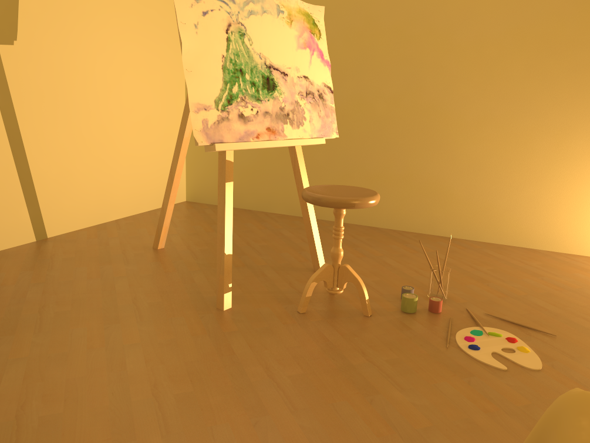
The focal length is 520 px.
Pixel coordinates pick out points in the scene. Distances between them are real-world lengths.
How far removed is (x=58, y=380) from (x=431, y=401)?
1231mm

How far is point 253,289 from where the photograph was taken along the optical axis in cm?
261

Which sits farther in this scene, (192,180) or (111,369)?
(192,180)

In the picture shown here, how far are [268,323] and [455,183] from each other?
208 centimetres

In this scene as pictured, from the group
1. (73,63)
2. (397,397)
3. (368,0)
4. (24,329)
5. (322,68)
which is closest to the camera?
(397,397)

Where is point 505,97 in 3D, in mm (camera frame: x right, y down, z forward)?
(1413, -832, 3488)

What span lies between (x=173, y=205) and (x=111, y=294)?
795mm

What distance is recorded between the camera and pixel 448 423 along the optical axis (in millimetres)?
1584

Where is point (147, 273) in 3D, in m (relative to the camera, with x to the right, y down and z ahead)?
(-0.79, 0.28, 2.78)

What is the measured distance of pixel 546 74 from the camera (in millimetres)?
3367

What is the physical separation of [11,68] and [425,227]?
2893mm

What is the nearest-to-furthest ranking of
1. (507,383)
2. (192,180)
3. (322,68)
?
(507,383) < (322,68) < (192,180)

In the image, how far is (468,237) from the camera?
3.77 m

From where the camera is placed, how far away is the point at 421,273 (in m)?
2.97

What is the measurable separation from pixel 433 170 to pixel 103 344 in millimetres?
2629

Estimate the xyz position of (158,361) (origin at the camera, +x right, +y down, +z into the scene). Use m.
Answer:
(-0.49, 0.50, 1.88)

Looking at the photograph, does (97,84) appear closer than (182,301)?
No

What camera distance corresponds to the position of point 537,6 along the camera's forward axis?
3.31 meters

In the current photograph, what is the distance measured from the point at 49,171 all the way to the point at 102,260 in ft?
2.59

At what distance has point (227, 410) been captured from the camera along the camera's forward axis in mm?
1599

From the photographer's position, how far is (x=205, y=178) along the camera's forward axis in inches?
180

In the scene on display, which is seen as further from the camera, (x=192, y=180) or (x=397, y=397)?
(x=192, y=180)

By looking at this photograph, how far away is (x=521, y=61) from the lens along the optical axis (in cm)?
341
